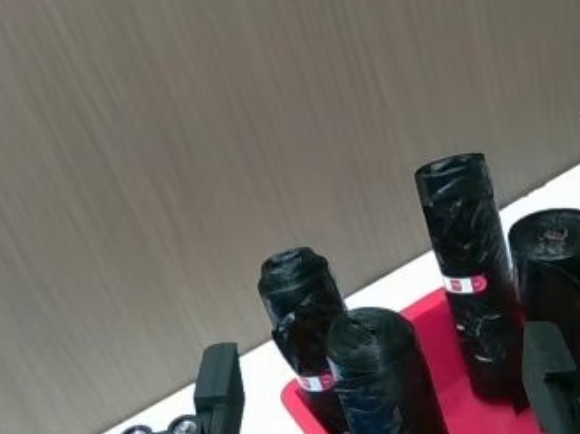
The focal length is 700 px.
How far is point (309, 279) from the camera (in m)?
0.37
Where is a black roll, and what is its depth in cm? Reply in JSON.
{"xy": [383, 383], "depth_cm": 28.7}
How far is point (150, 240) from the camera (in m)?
0.54
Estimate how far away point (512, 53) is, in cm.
66.8
